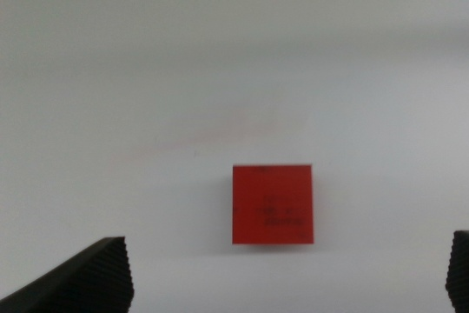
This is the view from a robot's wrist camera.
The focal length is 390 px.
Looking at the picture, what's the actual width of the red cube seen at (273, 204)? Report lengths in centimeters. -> Probably around 5.3 centimeters.
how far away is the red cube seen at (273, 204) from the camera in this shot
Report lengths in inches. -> The depth is 10.2 inches.
